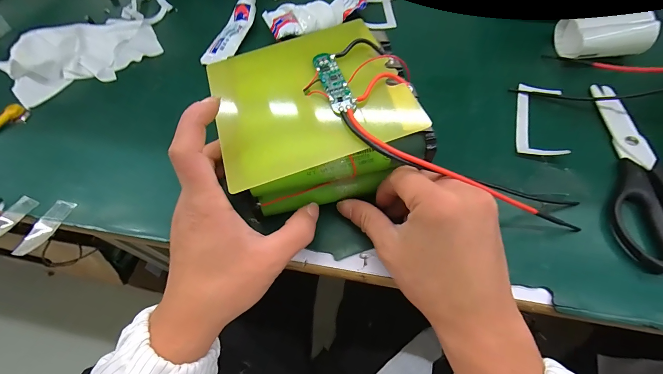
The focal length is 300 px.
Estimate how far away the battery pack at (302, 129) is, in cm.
25.6
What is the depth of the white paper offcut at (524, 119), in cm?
29.5
